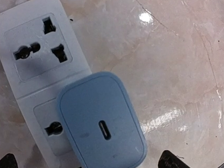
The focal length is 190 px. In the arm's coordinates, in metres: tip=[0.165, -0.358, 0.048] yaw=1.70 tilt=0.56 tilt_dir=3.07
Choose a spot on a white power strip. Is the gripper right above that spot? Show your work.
White power strip: at (30, 58)
Spot straight below the gripper: (87, 163)
Offset right in the image ≈ -0.031 m
Offset up in the image ≈ 0.061 m
Image right, in the arm's axes = (cos(yaw), sin(yaw)) = (cos(1.70), sin(1.70)) = (-0.129, 0.992)
Image up, in the arm's axes = (-sin(yaw), cos(yaw)) = (-0.992, -0.129)
Move = offset right × image right + offset up × image up = -0.031 × (-0.129, 0.992) + 0.061 × (-0.992, -0.129) = (-0.057, -0.039) m
Target = tip + move = (0.165, -0.358) + (-0.057, -0.039) = (0.108, -0.397) m
Distance to move = √((-0.057)² + (-0.039)²) = 0.069 m
Lined up (within 0.02 m)? 0.069 ≥ 0.02, so no
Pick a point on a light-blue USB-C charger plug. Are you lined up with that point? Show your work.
Light-blue USB-C charger plug: at (100, 126)
Spot straight below the gripper: (87, 163)
Offset right in the image ≈ 0.002 m
Offset up in the image ≈ 0.027 m
Image right, in the arm's axes = (cos(yaw), sin(yaw)) = (cos(1.70), sin(1.70)) = (-0.129, 0.992)
Image up, in the arm's axes = (-sin(yaw), cos(yaw)) = (-0.992, -0.129)
Move = offset right × image right + offset up × image up = 0.002 × (-0.129, 0.992) + 0.027 × (-0.992, -0.129) = (-0.027, -0.001) m
Target = tip + move = (0.165, -0.358) + (-0.027, -0.001) = (0.138, -0.359) m
Distance to move = √((-0.027)² + (-0.001)²) = 0.027 m
Lined up (within 0.02 m)? 0.027 ≥ 0.02, so no
